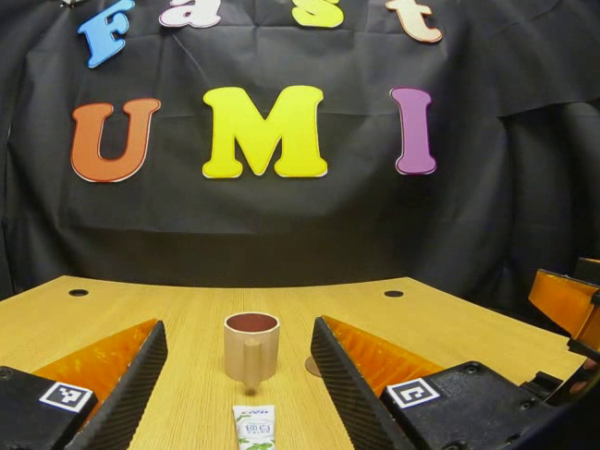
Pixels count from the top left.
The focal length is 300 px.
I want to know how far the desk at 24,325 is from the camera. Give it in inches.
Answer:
12.6 inches
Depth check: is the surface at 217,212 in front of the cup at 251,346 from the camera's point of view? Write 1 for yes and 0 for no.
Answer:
0
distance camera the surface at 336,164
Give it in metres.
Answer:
0.797 metres
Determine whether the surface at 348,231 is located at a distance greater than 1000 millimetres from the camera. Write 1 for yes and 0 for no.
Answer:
0
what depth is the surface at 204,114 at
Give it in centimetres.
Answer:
71.9 centimetres
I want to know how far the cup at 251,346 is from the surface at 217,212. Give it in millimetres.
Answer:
516 millimetres
